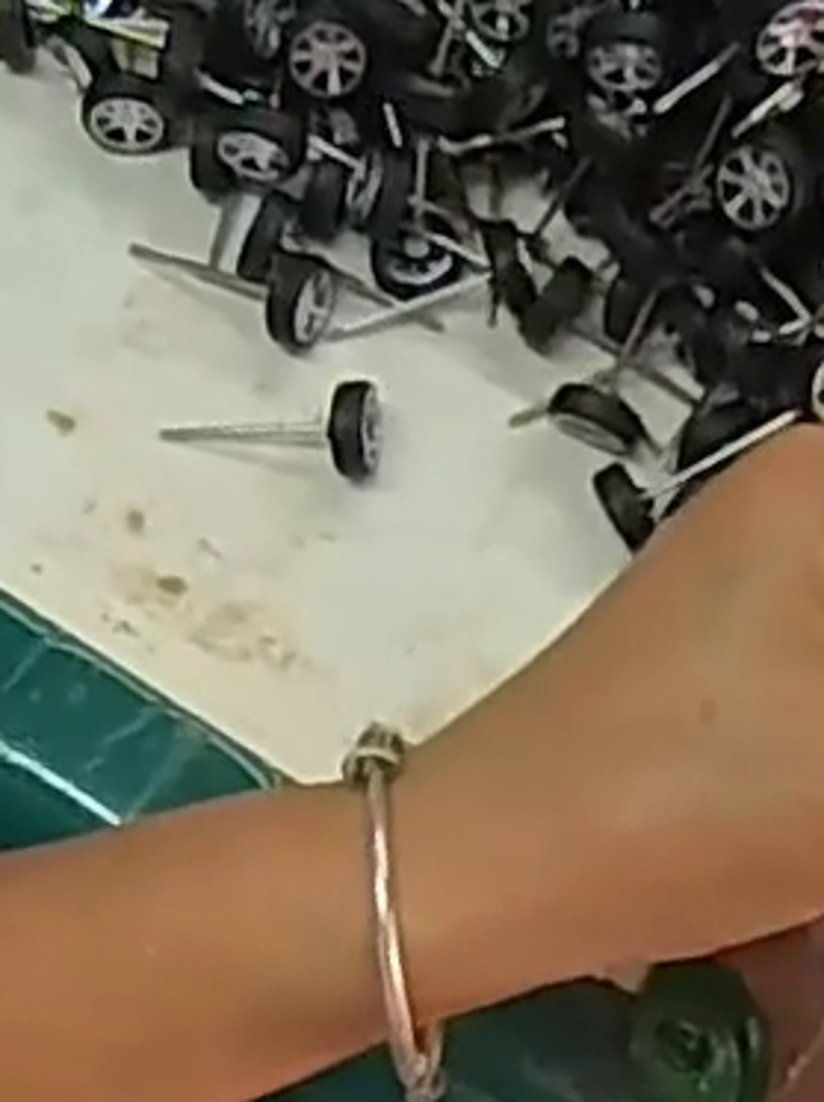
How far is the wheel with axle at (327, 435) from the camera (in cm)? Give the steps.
Endpoints: (161, 429), (377, 476)
True span: about 4.8 cm
Span in pixels = sqrt((377 - 161)^2 + (476 - 429)^2) = 221 px
Focal length: about 1810 px
Depth = focal length * true span / span in pixels = 1810 * 4.8 / 221 = 39.3 cm
